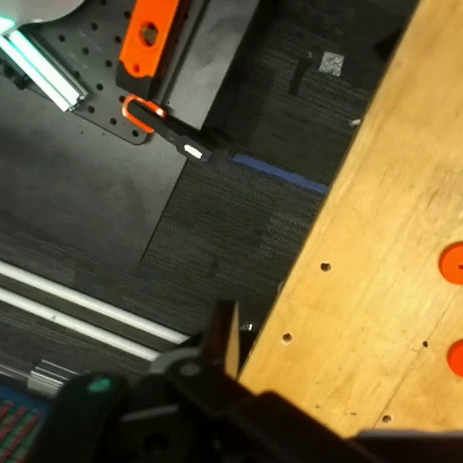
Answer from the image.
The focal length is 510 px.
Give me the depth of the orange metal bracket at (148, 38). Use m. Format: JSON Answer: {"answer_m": 0.494}
